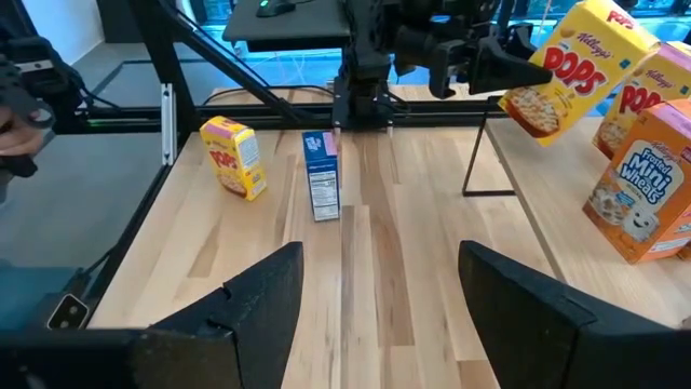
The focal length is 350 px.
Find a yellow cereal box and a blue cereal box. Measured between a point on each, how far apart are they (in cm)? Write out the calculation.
Yellow cereal box: at (596, 48), depth ≈ 31.5 cm
Blue cereal box: at (317, 139), depth ≈ 49.8 cm
Difference in the image plane ≈ 27.6 cm
Depth difference = 49.8 - 31.5 = 18.3 cm
Straight-line distance = sqrt(difference in the image plane^2 + depth difference^2) = sqrt(27.6^2 + 18.3^2) = 33.1 cm
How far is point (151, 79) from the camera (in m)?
2.723
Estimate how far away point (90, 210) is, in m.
1.710
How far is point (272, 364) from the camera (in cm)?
7.8
